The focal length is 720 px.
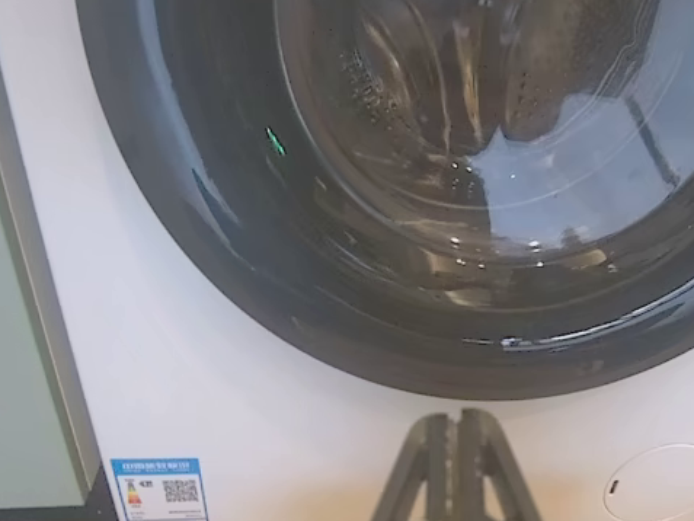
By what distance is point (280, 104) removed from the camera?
448 mm

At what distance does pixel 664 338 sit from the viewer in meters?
0.48

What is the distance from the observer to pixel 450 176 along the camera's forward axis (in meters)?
0.49

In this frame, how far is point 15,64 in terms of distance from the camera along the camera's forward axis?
43.7 centimetres

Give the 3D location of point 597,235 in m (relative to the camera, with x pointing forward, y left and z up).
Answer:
(0.482, -0.174, 0.019)

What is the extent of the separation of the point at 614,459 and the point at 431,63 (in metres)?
0.38

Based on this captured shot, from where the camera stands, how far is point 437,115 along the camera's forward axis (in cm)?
47.5

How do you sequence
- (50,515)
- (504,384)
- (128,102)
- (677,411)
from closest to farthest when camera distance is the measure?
(128,102) < (504,384) < (677,411) < (50,515)

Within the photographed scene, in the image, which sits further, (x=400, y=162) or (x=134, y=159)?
(x=400, y=162)

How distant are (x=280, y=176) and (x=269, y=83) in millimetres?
55

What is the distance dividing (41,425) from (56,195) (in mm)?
203

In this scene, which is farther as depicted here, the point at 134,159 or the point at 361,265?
the point at 361,265

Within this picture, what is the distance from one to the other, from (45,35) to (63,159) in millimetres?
71

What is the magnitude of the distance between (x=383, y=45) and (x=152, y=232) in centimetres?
18.7

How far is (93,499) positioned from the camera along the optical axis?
0.62 m

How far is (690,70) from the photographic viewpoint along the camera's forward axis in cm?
44.4

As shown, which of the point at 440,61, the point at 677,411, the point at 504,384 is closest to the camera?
the point at 440,61

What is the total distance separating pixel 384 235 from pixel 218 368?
0.16 m

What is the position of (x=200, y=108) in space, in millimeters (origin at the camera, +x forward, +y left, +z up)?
(426, 79, 83)

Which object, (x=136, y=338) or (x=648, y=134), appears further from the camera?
(x=136, y=338)

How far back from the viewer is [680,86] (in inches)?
17.75

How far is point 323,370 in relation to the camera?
0.54 m

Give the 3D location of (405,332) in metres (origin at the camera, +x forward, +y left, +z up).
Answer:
(0.489, -0.040, -0.050)
